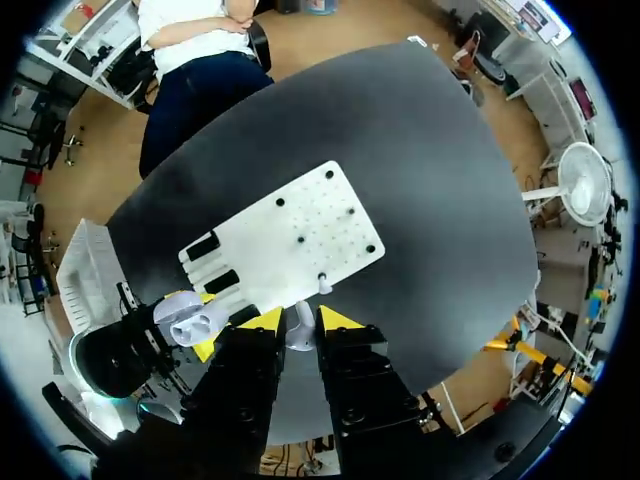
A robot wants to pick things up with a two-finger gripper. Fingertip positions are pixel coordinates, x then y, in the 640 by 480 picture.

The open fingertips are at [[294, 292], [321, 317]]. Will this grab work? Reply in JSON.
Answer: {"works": false, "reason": "misses"}

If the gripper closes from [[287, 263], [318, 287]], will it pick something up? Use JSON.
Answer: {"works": false, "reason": "finger_hits_object"}

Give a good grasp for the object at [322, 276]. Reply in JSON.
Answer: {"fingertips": [[311, 284], [336, 277]]}

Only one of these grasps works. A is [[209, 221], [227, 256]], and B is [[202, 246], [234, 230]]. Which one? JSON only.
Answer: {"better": "A", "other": "finger_hits_object"}

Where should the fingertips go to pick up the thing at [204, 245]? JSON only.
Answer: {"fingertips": [[202, 234], [214, 258]]}

